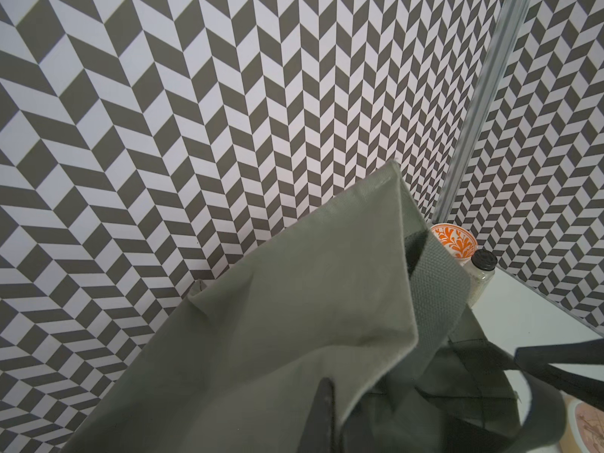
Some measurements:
1. closer to camera: the spot at column 376, row 140 or the spot at column 232, row 99?
Options: the spot at column 232, row 99 | the spot at column 376, row 140
the spot at column 232, row 99
2. The spot at column 328, row 187 or the spot at column 550, row 272, which one's closer?
Options: the spot at column 550, row 272 | the spot at column 328, row 187
the spot at column 328, row 187
3. Distance of the spot at column 272, row 87 from the lens?
Options: 16.4 cm | 29.2 cm | 9.2 cm
29.2 cm
4. In this picture, how far from the camera is the spot at column 129, row 339?
Options: 35.4 cm | 59.5 cm
35.4 cm
5. What's the range from the camera to the spot at column 529, row 362?
Options: 33.6 cm | 15.4 cm
15.4 cm
6. Could you work out the distance between the spot at column 529, row 362 and the spot at column 272, row 87?
Options: 51.6 cm | 32.3 cm
32.3 cm
